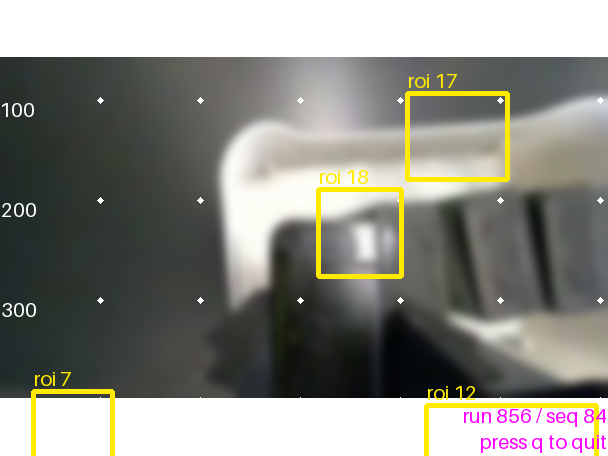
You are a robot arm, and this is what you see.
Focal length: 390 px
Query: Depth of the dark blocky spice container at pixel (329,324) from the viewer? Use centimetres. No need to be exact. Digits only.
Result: 9
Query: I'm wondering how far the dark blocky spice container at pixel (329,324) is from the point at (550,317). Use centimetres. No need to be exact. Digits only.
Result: 22
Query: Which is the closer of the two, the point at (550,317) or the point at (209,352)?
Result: point at (209,352)
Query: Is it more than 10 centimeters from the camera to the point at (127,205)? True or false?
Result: True
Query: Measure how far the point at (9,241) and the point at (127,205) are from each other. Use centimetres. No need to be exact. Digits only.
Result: 7
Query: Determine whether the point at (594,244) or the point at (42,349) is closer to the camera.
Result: point at (594,244)
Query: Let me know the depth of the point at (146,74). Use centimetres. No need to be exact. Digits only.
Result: 25
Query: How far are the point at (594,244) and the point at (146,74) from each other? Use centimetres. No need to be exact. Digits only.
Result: 26
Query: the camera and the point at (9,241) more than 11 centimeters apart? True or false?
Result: True
